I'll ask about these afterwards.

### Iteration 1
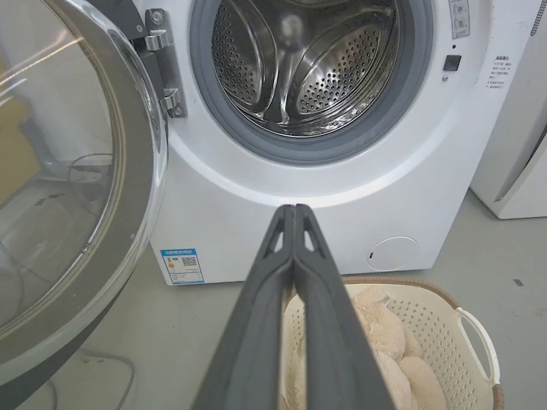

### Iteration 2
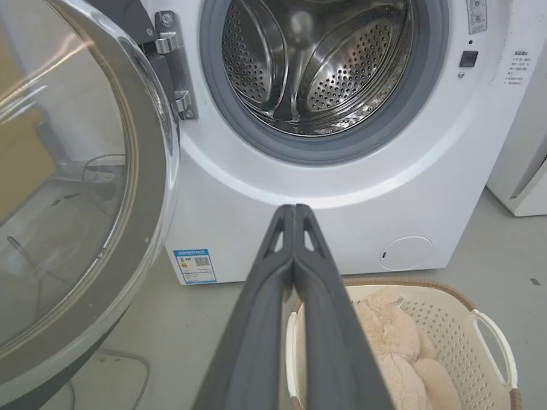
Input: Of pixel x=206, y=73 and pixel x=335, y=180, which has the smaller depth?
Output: pixel x=206, y=73
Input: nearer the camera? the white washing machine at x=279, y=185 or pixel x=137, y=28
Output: pixel x=137, y=28
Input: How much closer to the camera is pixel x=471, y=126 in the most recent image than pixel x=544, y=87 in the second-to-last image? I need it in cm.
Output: 18.5cm
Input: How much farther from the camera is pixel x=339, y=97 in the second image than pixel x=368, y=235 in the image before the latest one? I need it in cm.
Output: 16.1cm
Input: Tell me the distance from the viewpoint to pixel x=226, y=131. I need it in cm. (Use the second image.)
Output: 46.5cm
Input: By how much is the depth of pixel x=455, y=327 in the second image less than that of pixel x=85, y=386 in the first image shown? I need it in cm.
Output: 8.1cm
